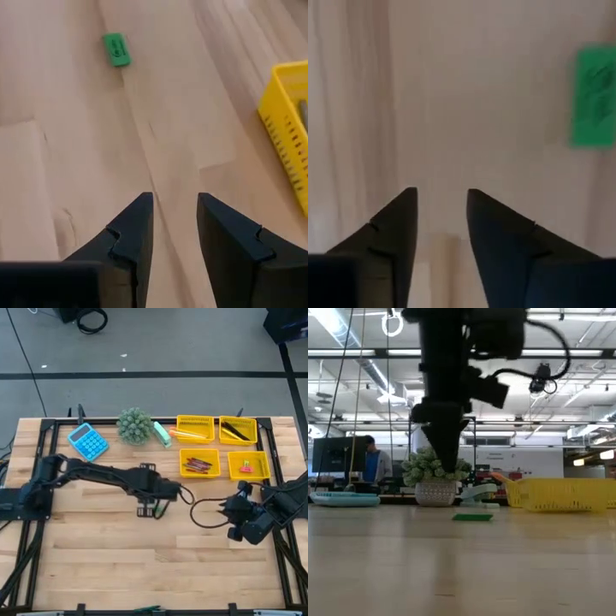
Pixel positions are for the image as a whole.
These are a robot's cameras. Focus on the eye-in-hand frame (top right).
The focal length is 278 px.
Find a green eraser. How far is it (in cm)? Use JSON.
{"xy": [598, 94], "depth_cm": 13.5}
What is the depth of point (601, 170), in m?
0.15
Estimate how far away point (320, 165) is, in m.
0.21
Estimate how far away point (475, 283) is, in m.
0.19
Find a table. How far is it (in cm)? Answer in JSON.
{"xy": [489, 102], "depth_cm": 15.5}
